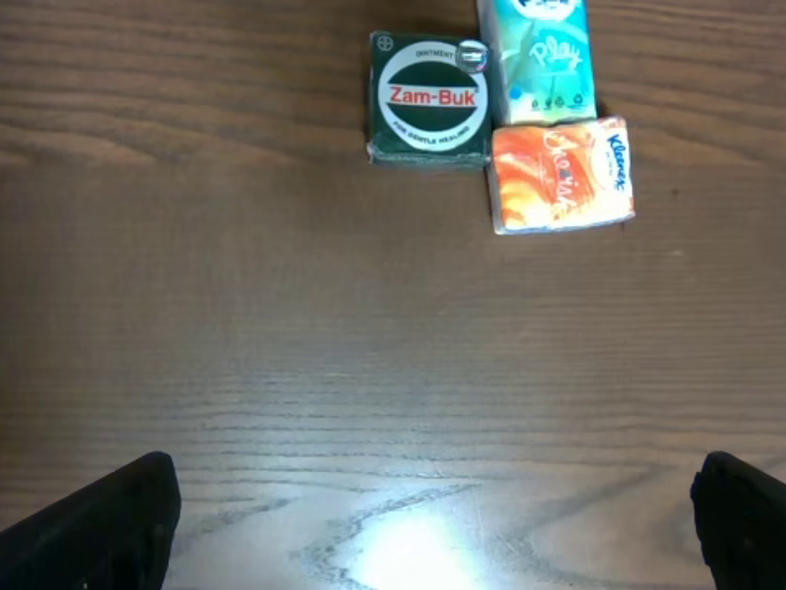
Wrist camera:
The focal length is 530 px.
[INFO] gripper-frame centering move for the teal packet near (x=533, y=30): 5.0 cm right / 7.5 cm up.
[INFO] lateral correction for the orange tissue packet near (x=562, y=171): 6.6 cm right.
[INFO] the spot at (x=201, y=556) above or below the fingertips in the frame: Below.
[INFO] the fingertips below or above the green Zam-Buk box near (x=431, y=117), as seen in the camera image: Below.
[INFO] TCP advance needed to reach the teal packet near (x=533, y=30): 22.8 cm.
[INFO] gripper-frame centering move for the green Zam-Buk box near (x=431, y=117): 0.1 cm left / 3.5 cm up.
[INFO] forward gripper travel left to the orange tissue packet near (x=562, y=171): 20.3 cm.
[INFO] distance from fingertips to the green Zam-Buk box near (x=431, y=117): 21.5 cm.
